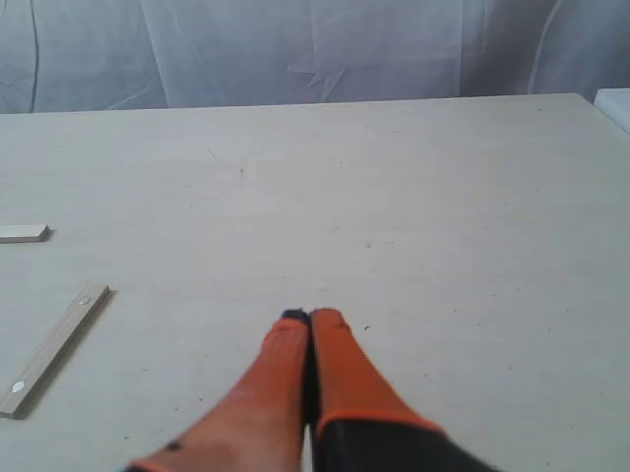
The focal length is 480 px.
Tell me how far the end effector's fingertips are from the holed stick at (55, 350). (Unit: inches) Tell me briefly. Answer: The Euclidean distance from the gripper fingertips to the holed stick at (55, 350) is 11.2 in.
